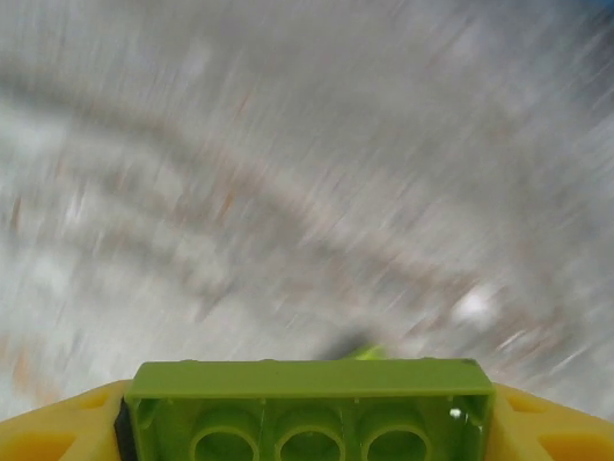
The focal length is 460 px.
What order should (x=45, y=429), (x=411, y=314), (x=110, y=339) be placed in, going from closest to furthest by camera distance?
(x=45, y=429) → (x=110, y=339) → (x=411, y=314)

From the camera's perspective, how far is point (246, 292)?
21.1 cm

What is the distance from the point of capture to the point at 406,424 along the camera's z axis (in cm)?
7.9

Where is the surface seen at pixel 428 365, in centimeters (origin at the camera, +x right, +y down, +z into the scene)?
(2.2, 2.5, 8.3)

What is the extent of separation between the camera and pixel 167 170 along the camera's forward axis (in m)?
0.21

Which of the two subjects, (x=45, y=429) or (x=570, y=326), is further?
(x=570, y=326)

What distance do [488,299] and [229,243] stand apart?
0.13 m

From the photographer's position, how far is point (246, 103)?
0.699 feet

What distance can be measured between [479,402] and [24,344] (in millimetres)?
192

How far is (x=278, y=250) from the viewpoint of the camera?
0.21 metres

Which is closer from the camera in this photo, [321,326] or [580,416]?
[580,416]

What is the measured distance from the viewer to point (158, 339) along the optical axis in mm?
204

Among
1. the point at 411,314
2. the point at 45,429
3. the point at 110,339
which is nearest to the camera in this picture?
the point at 45,429

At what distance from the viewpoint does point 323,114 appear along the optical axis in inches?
8.61

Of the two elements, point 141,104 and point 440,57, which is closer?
point 141,104

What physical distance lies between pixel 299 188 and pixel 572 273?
15.1 cm

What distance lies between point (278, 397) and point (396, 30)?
20.0 centimetres

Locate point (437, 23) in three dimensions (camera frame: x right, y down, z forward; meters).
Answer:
(0.065, -0.103, 0.229)

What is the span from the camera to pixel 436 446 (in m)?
0.09

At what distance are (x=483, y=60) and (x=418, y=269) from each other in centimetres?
11.1

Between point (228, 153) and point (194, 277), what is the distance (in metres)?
0.06

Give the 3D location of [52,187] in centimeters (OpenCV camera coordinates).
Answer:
(-11.2, -1.9, 19.8)

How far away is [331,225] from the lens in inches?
8.59
